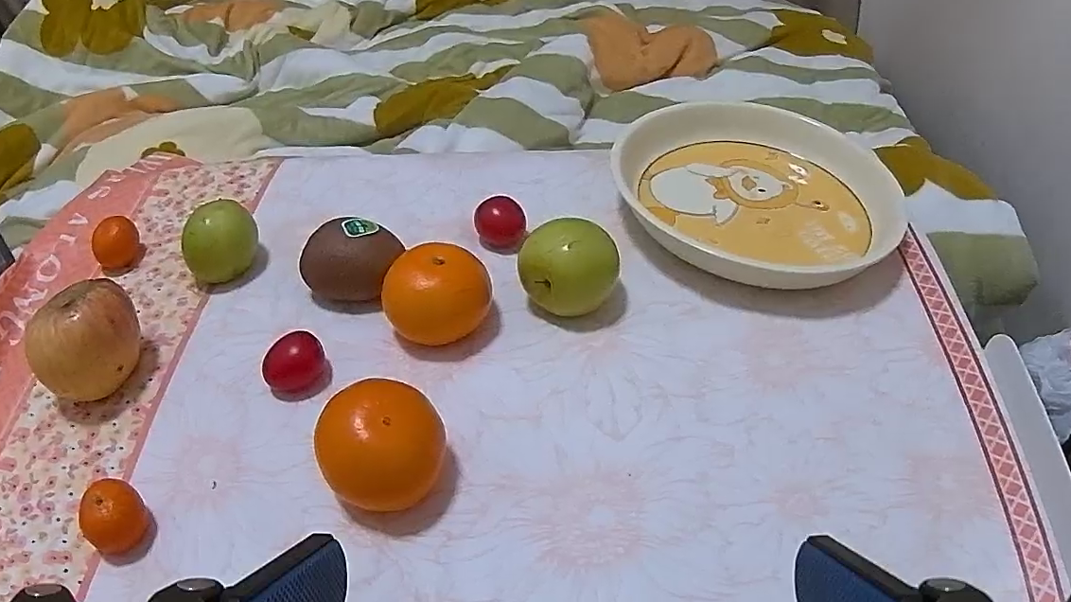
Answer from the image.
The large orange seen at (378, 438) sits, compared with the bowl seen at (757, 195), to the left in the photo.
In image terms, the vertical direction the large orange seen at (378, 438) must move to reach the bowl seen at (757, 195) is up.
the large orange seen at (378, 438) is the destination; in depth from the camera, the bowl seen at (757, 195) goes closer
